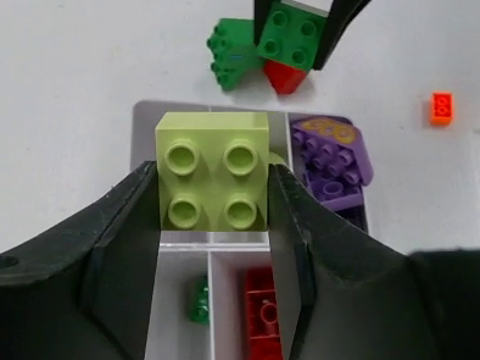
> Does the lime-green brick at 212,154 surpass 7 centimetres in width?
No.
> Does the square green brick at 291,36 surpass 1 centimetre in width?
Yes.
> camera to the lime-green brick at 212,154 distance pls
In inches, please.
5.3 inches.
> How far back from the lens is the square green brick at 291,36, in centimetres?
25.7 centimetres.
